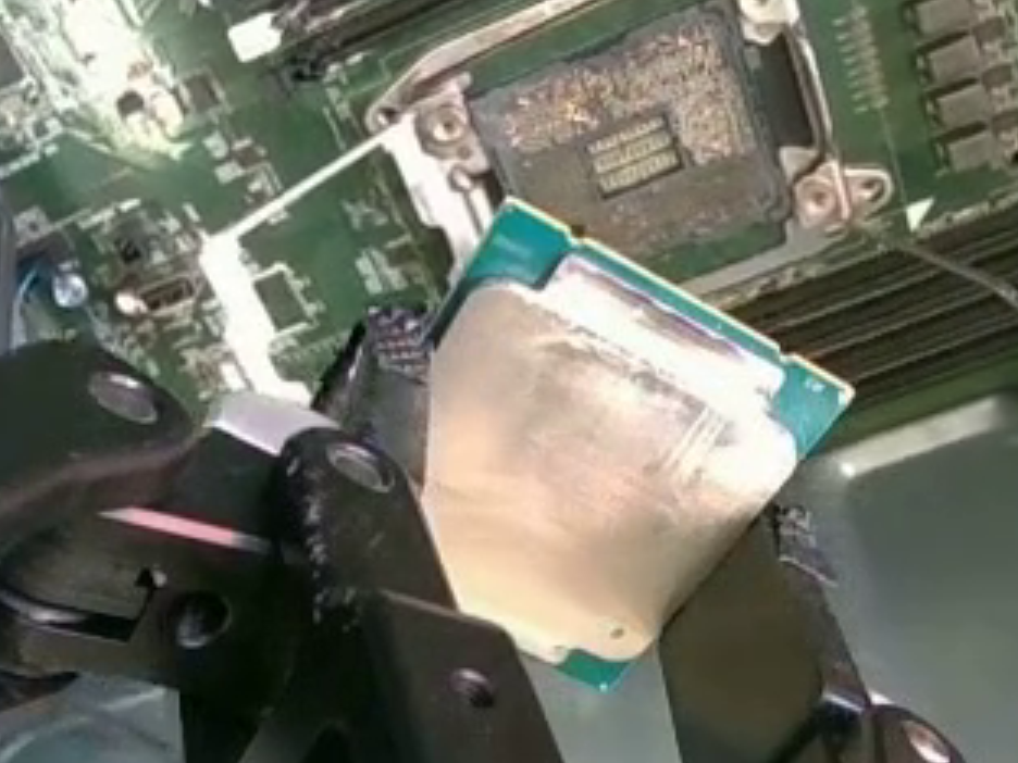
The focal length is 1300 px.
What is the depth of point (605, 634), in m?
0.16
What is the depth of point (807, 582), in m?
0.14
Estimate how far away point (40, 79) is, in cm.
28.0
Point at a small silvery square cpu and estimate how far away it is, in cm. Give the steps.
Location: (624, 418)
Endpoints: (430, 369), (730, 542)
Size in the image = √((730 - 430)² + (542 - 369)²) = 346 px
True size ≈ 4.0 cm
Distance from the camera = focal length × true size / size in the image = 1300 × 4.0 / 346 = 15.0 cm
